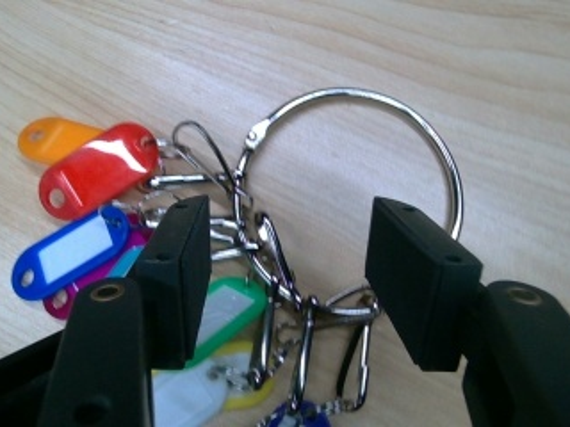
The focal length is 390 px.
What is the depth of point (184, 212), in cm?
9.6
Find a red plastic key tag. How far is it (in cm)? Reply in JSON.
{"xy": [114, 161], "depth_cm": 13.6}
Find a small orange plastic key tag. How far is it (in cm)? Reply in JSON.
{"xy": [52, 137], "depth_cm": 14.6}
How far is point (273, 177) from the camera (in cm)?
15.0
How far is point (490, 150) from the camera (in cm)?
15.1
